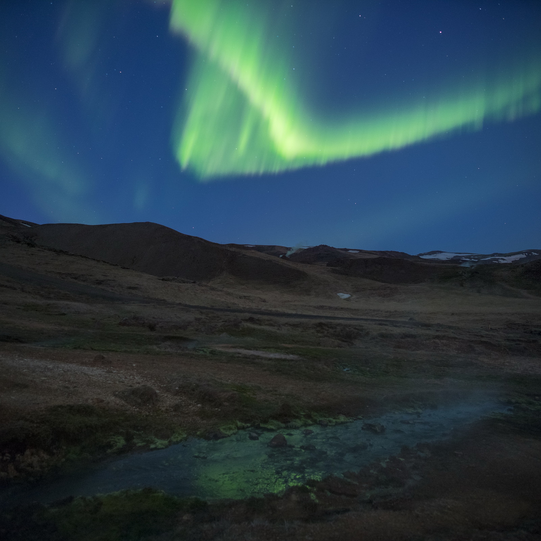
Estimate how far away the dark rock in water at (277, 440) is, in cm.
763.3
